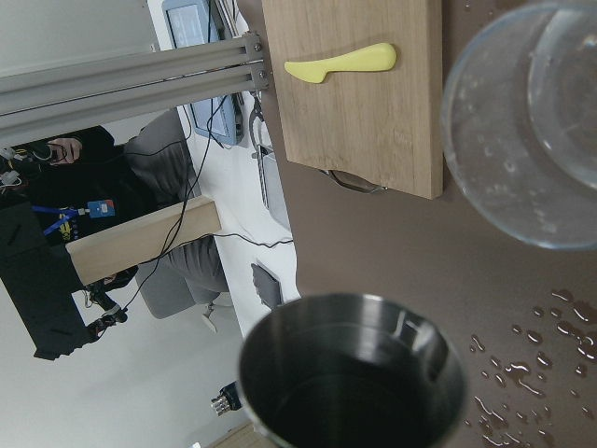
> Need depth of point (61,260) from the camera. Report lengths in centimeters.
Around 104.8 cm.
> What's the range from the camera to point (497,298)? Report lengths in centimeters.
I'd estimate 39.0 cm.
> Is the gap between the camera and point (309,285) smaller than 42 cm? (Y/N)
N
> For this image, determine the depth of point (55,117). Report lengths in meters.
Estimated at 0.442 m.
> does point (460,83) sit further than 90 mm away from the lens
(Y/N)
Y
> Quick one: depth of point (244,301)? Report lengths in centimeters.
The camera is 134.2 cm from point (244,301).
